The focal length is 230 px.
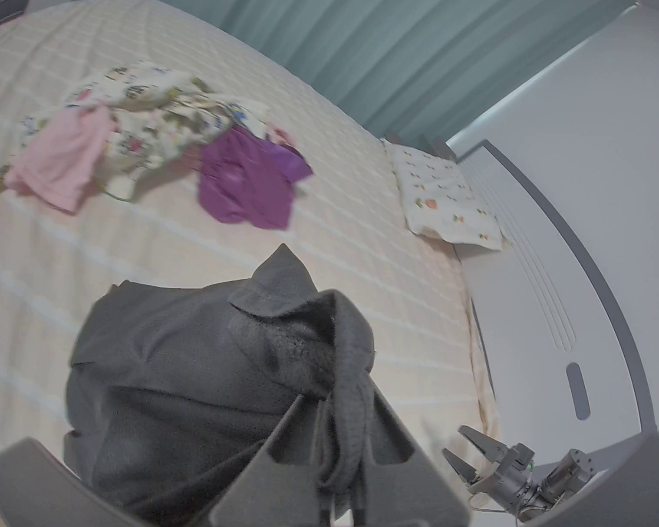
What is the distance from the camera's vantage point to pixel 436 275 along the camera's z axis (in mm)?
687

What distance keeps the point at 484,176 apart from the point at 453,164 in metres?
0.21

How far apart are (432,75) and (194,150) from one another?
4.884 feet

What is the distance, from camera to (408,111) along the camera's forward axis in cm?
126.2

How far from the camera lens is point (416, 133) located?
1.39 meters

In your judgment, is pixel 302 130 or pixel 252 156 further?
pixel 302 130

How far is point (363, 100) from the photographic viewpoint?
122.0 cm

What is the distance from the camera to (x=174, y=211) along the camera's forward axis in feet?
0.86

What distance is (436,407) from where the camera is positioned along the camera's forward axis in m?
0.39

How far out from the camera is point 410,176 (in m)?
0.85

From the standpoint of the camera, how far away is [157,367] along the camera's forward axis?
0.15m

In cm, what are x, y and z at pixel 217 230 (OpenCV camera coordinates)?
(-15.6, -4.6, 29.4)

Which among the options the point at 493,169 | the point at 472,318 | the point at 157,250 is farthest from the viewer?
the point at 493,169

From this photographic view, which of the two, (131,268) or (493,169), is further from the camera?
(493,169)

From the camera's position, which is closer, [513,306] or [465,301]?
[513,306]

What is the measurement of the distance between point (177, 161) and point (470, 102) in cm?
171.5

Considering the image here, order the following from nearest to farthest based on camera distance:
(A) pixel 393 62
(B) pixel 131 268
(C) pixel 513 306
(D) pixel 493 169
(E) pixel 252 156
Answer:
(B) pixel 131 268 < (E) pixel 252 156 < (C) pixel 513 306 < (D) pixel 493 169 < (A) pixel 393 62

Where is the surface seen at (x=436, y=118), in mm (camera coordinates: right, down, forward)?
(721, -992, 1279)

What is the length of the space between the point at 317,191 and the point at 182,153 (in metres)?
0.28

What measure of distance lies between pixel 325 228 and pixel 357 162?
41.4 centimetres

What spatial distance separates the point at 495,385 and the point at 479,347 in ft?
0.43

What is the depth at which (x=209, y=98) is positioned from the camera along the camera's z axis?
25.3 centimetres

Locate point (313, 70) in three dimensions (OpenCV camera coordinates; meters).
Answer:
(-0.107, -1.143, 1.082)
